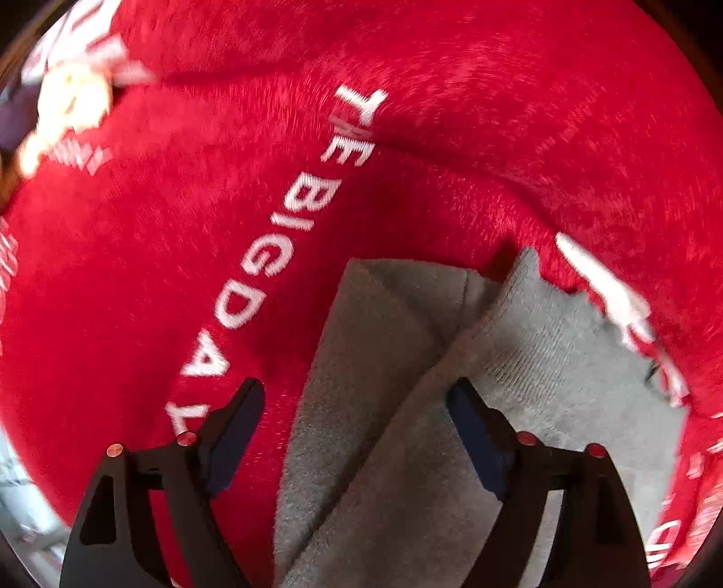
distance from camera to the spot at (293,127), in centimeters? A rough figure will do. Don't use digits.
Sixteen centimetres.

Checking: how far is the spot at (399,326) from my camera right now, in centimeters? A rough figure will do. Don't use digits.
Twelve centimetres.

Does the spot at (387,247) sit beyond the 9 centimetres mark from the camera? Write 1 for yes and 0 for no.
1

